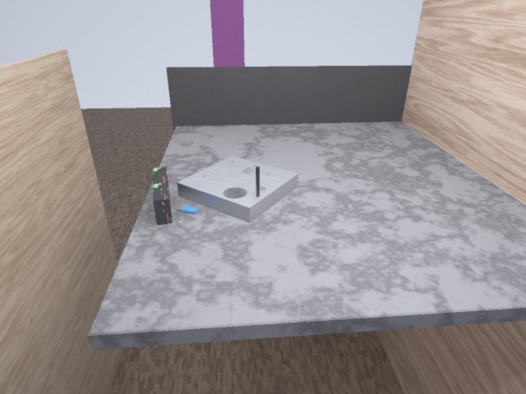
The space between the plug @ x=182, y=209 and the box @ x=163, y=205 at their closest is 12 millimetres.
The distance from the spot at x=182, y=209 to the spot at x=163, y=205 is 60 millimetres.
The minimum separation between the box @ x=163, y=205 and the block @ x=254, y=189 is 19 millimetres.
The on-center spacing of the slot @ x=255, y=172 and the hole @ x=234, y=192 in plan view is 106 millimetres.
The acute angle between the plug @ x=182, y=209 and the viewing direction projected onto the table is 74°.
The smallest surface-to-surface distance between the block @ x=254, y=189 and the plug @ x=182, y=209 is 23 millimetres.
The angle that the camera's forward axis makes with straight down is 62°.
